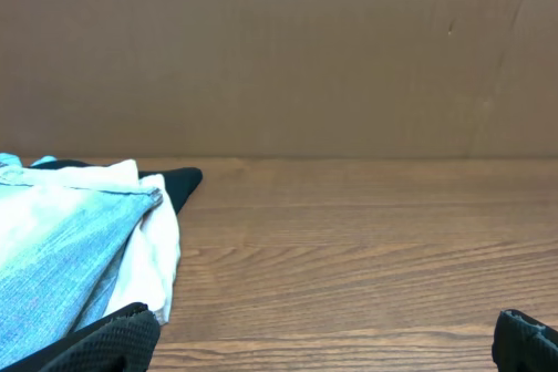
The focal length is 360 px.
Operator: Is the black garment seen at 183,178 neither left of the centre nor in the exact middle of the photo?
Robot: no
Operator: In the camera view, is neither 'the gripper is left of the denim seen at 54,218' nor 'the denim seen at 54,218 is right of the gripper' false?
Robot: no
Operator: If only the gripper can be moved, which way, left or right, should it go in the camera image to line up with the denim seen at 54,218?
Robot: left
